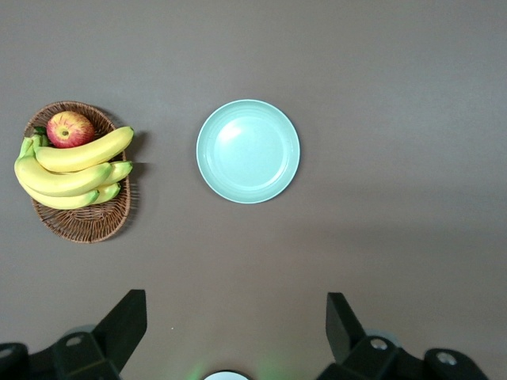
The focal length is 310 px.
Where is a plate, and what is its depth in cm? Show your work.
Location: (247, 140)
Edge pixels: (248, 99), (248, 203)
Size in pixels = 203 - 99 = 104 px
True size ≈ 19.8 cm
Depth = focal length * true size / size in pixels = 310 * 19.8 / 104 = 59.0 cm
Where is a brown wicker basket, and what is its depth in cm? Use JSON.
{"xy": [92, 223], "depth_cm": 63.7}
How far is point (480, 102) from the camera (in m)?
0.585
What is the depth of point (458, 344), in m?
0.669
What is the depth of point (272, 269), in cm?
65.3
